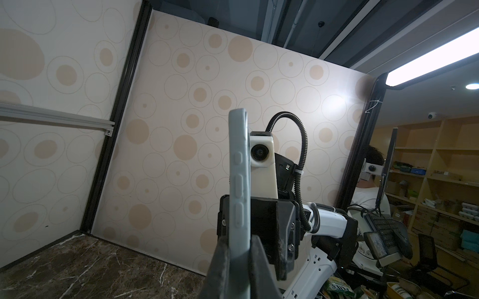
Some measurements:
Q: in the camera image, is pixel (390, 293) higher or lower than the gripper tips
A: lower
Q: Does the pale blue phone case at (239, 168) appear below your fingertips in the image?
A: no
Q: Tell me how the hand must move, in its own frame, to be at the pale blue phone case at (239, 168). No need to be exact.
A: 0 centimeters to the right; 4 centimeters up; 1 centimeter forward
